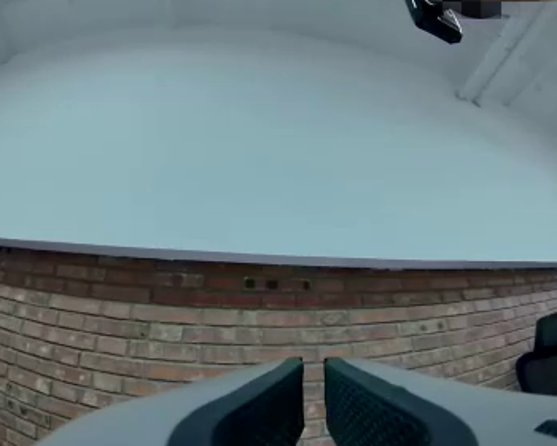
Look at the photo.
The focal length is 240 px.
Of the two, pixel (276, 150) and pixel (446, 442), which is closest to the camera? pixel (446, 442)
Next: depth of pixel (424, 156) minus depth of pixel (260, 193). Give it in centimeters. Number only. 22.3
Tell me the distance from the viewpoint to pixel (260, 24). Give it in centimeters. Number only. 146.9
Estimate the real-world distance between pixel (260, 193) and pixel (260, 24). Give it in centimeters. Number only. 147.4
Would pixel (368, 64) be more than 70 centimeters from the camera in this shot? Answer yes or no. Yes.
